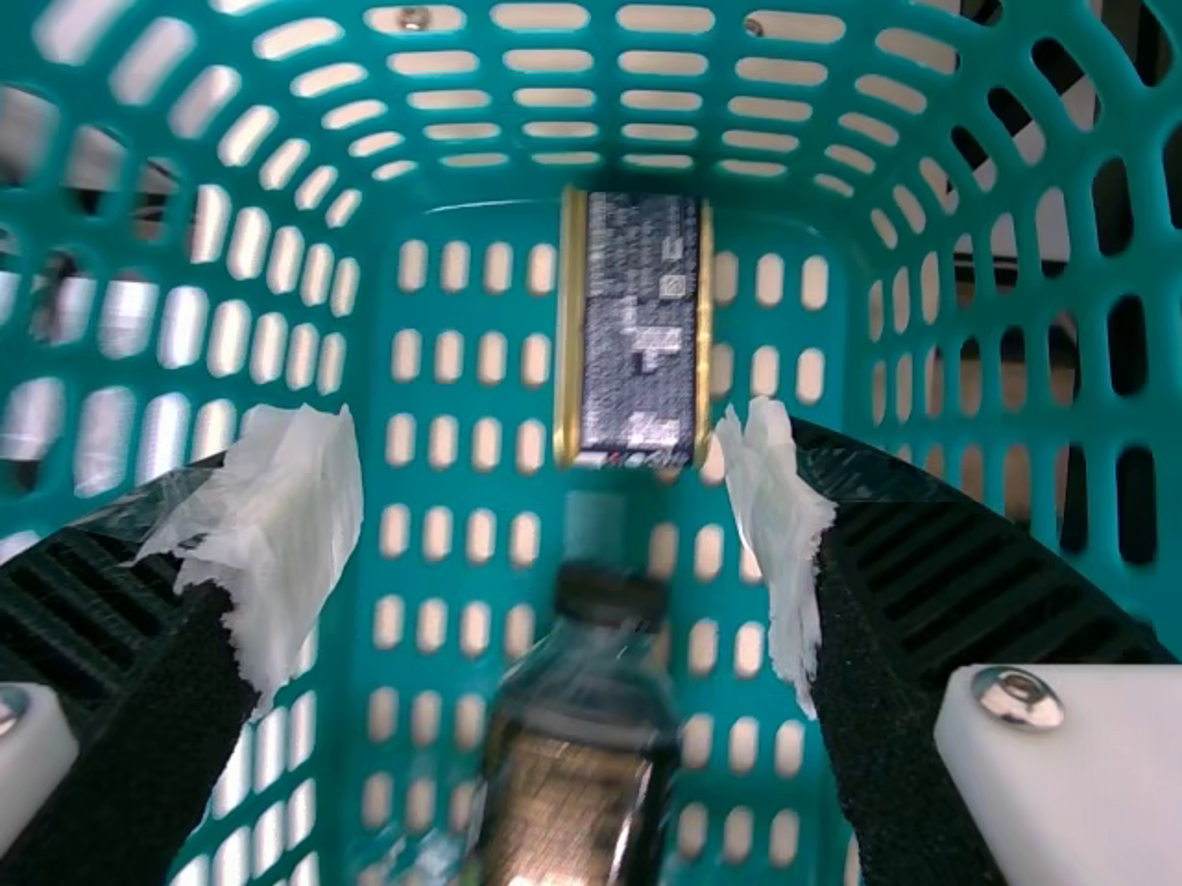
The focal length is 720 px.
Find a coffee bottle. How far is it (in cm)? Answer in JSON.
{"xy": [580, 739], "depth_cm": 21.9}
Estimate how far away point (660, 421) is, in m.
0.238
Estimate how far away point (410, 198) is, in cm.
29.1
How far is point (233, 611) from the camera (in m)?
0.092
